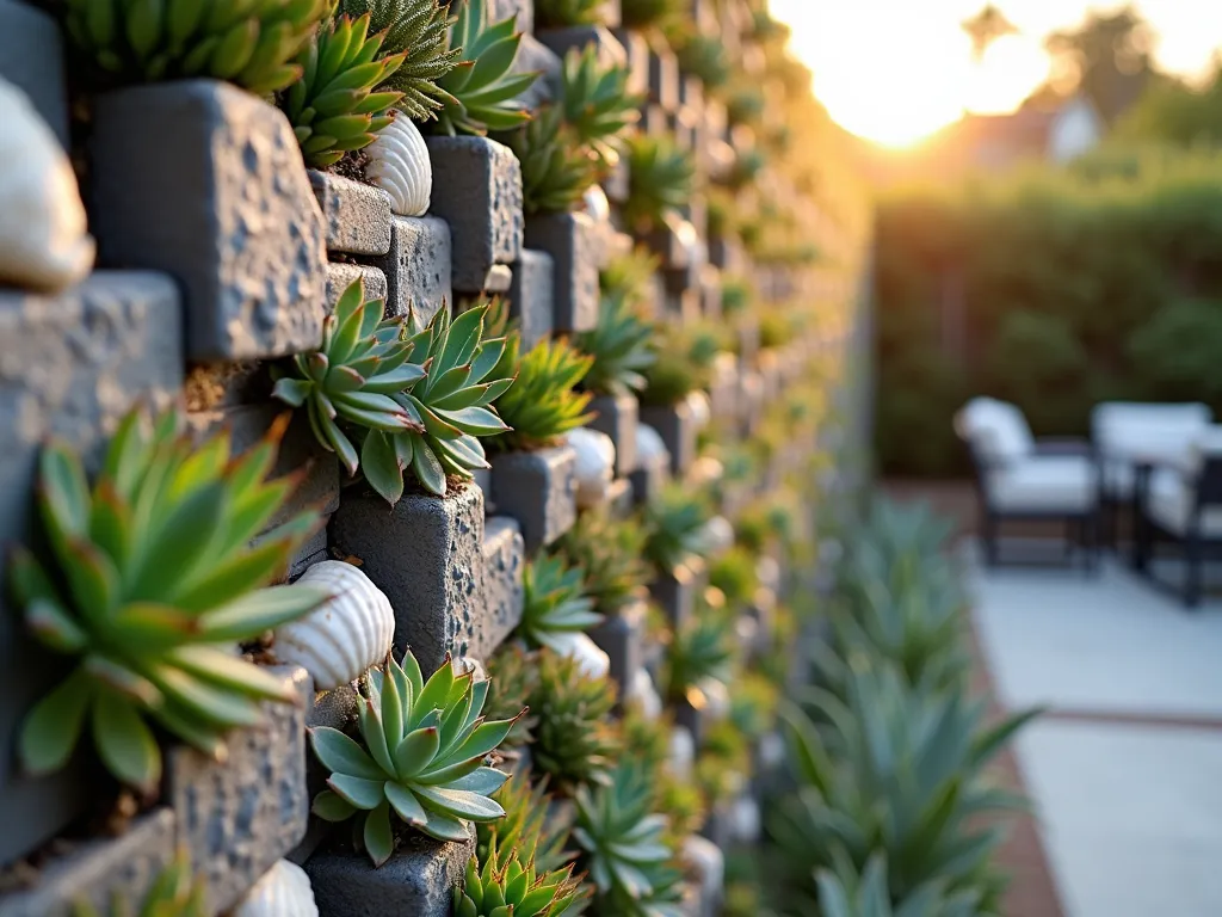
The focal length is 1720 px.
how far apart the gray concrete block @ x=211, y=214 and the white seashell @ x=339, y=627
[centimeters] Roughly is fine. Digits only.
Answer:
22
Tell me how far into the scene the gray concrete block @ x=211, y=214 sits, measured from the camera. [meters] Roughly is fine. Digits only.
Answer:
0.71
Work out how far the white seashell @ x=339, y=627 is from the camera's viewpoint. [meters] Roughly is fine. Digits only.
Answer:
0.84
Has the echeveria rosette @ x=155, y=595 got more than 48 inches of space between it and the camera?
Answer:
No
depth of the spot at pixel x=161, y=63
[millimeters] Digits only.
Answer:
709
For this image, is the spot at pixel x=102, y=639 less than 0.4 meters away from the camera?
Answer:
No
